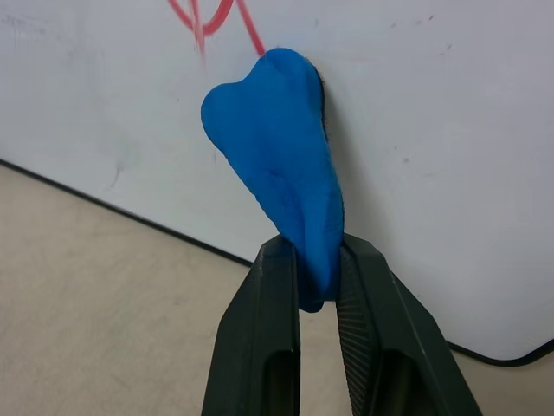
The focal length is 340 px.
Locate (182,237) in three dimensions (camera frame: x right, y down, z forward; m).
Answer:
(-0.054, 0.017, 0.203)

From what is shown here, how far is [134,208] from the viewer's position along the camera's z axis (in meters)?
0.206

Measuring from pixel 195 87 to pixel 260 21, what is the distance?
1.47 inches

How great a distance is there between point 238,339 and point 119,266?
158 millimetres

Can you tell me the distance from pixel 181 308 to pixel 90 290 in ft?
0.175

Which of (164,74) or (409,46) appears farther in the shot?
(164,74)

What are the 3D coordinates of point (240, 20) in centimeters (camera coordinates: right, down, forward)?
(-1.0, -6.1, 11.0)

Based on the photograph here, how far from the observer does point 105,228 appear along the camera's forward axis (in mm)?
208

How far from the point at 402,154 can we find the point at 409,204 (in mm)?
19

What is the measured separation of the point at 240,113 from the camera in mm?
99

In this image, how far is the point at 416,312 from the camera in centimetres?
6.7

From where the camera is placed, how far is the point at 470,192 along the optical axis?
0.350 feet

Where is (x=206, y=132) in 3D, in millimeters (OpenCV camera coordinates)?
(-21, -24, 109)

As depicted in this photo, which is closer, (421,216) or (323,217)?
(323,217)

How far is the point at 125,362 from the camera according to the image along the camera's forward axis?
0.174 m

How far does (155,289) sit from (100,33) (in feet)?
0.422

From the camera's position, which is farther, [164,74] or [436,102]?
[164,74]

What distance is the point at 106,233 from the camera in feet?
0.678

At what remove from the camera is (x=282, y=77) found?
0.310ft

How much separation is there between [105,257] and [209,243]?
6.3 cm

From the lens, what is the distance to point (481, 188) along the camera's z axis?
0.104 metres
